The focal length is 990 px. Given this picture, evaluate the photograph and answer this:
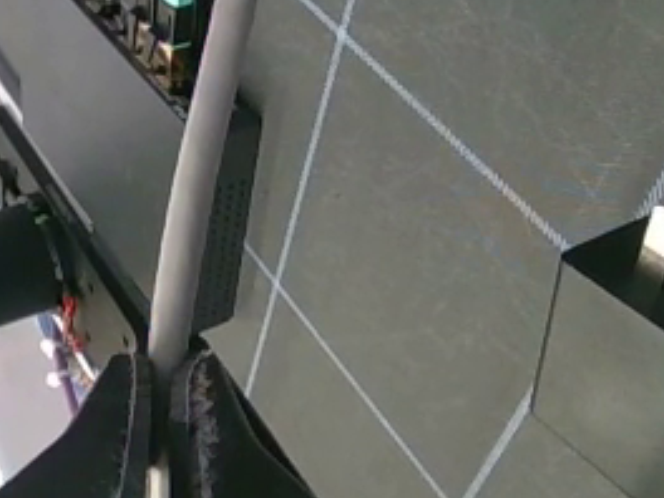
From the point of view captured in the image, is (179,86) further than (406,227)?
Yes

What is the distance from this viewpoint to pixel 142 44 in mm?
356

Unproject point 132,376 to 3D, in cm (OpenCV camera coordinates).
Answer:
(-2.6, 1.7, 12.7)

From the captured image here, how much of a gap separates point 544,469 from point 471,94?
10.2cm

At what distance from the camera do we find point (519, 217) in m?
0.254

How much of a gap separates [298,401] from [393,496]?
5.6cm

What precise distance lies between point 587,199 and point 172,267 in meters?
0.126

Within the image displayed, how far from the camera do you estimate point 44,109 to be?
1.478 feet

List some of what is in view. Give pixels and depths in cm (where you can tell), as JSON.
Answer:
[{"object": "switch", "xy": [129, 119], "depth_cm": 37.3}, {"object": "grey cable", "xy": [217, 81]}]

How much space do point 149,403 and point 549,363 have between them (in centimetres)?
12.1

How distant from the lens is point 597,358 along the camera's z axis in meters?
0.206

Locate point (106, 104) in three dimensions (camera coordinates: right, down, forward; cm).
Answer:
(-9.0, -5.8, 38.5)

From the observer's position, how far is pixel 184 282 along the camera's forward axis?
13.8 cm

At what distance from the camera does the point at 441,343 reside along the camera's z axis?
0.296m

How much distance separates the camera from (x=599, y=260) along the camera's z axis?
0.206 meters

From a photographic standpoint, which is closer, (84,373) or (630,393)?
(630,393)

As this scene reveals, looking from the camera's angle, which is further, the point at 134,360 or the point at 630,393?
the point at 630,393

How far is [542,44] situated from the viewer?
0.761 feet
